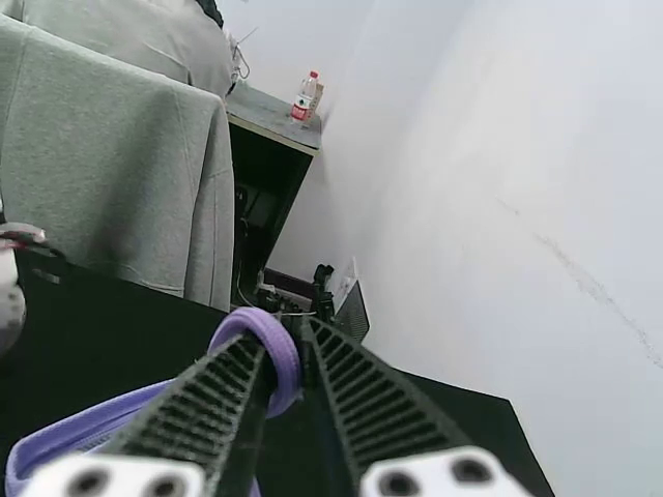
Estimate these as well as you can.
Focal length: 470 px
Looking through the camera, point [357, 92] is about 181 centimeters away.
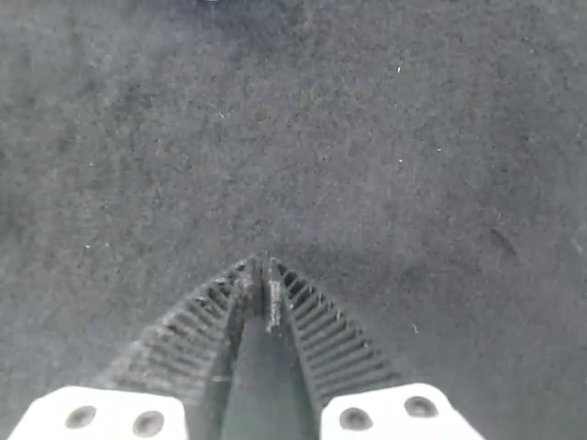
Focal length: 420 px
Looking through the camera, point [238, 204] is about 15 centimeters away.
